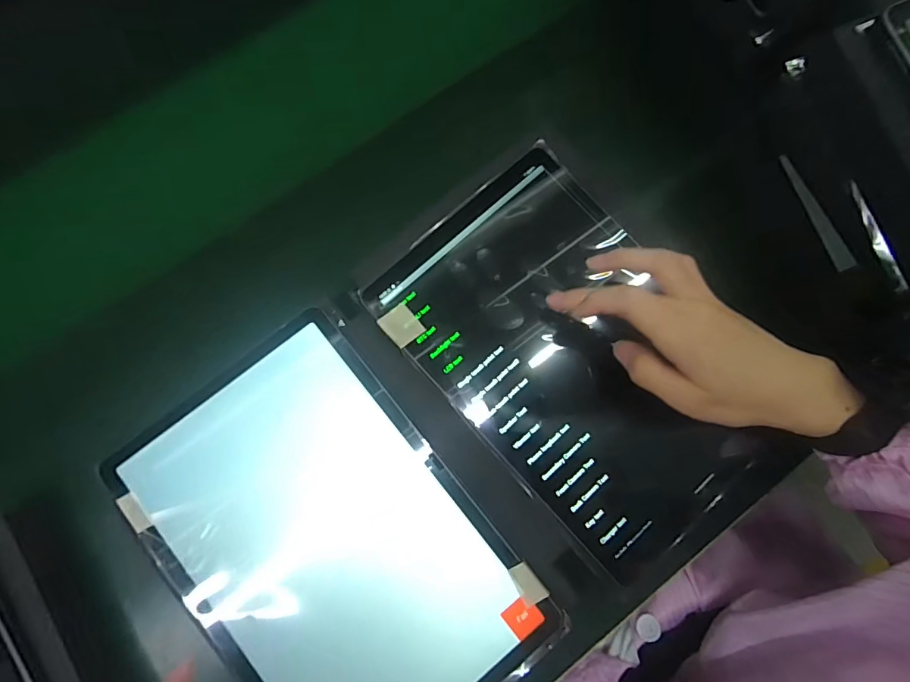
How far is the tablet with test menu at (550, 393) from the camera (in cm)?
31.6
